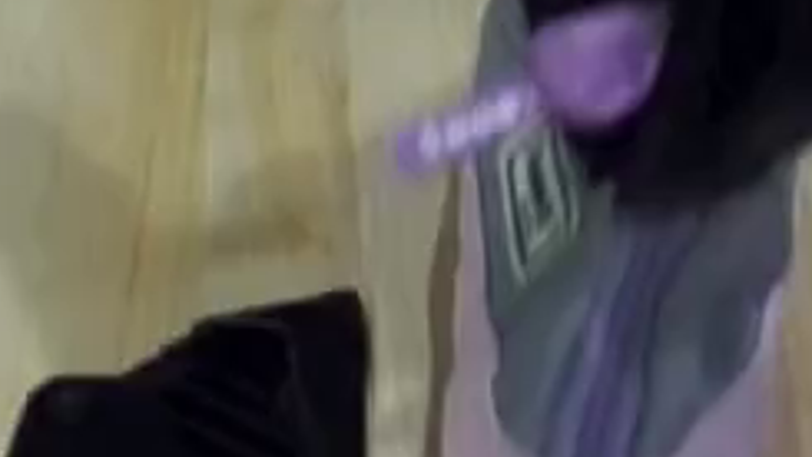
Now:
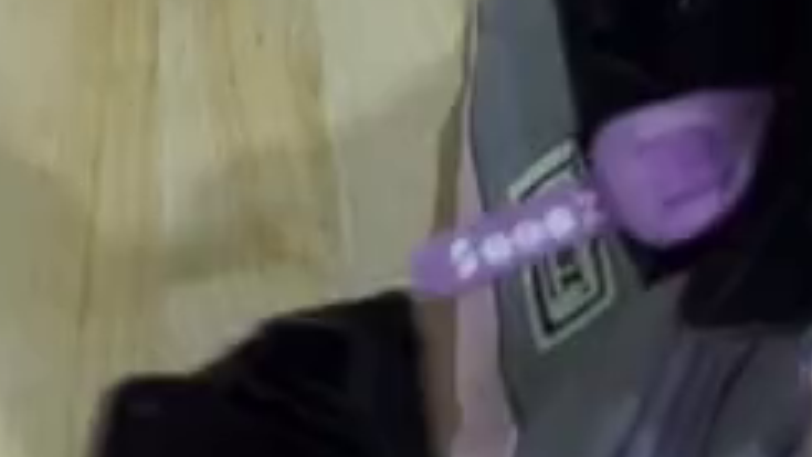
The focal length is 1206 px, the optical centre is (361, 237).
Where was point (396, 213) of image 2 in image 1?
[408, 210]
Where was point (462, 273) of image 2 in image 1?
[428, 157]
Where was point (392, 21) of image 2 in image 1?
[414, 50]
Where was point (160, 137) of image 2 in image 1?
[205, 143]
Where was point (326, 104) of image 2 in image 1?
[352, 116]
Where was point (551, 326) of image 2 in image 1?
[527, 258]
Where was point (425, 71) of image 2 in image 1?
[441, 90]
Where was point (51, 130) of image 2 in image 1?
[110, 137]
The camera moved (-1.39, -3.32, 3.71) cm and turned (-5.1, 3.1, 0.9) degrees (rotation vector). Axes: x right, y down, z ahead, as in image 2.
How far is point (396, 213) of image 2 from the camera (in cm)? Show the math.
Match in image 1: (408, 210)
Lens distortion: small
Without the rotation = (408, 210) rotated by (5.1, -3.1, -0.9) degrees = (341, 102)
Disparity in y = 102 - 213 = -111 px
Pixels from centre = 102 - 237 = -135 px
Depth = (focal length * move down - pixels from centre * move ahead) / disparity = (1206 * (-3.32) - (-135) * 3.71) / (-111) = (-4003.92 - (-500.85)) / (-111) = -3503.07 / (-111) = 31.6 cm
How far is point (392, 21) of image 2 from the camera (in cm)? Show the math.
Match in image 1: (414, 50)
Lens distortion: small
Without the rotation = (414, 50) rotated by (5.1, -3.1, -0.9) degrees = (345, -62)
Disparity in y = -62 - 21 = -83 px
Pixels from centre = -62 - 237 = -299 px
Depth = (focal length * move down - pixels from centre * move ahead) / disparity = (1206 * (-3.32) - (-299) * 3.71) / (-83) = (-4003.92 - (-1109.29)) / (-83) = -2894.63 / (-83) = 34.9 cm
